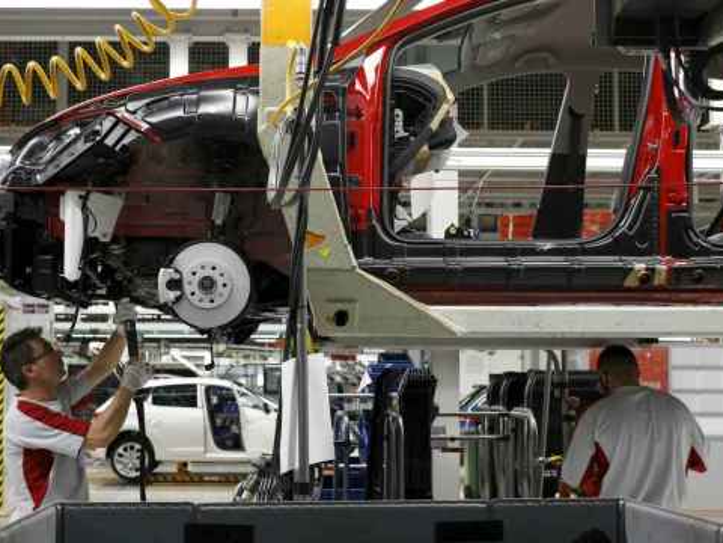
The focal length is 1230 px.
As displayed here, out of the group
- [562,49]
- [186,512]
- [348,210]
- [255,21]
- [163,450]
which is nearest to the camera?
[186,512]

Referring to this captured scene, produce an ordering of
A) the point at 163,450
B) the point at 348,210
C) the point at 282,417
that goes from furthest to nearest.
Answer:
the point at 163,450 > the point at 348,210 > the point at 282,417

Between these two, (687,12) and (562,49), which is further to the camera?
(562,49)

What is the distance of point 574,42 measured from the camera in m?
5.38

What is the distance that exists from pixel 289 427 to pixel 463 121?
20.0 feet

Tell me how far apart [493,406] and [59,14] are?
3881mm

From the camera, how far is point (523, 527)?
9.86 ft

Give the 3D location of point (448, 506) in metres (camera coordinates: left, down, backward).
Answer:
(-0.21, 0.57, -3.00)

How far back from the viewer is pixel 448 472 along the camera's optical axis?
5.36 metres

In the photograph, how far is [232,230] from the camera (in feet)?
15.6

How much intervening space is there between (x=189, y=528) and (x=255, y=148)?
6.87 ft

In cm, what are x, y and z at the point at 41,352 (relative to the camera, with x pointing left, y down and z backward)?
(112, 28, -428)

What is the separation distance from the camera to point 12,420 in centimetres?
416

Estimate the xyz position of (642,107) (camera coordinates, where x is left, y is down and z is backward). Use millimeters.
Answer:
(-1052, -612, -4596)

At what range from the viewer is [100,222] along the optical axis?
15.5 feet

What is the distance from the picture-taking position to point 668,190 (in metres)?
4.49

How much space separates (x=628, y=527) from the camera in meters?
3.05

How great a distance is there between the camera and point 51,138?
183 inches

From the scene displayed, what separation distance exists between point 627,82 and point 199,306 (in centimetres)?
335

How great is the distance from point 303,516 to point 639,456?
6.91 feet

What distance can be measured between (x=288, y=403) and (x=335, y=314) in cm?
56

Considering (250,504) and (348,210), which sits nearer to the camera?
(250,504)

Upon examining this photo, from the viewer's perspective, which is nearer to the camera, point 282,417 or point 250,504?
point 250,504
